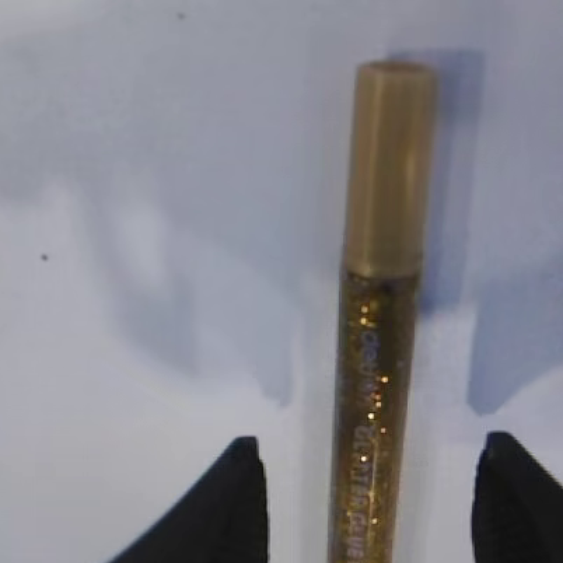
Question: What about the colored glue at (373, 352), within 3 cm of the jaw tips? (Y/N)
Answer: Y

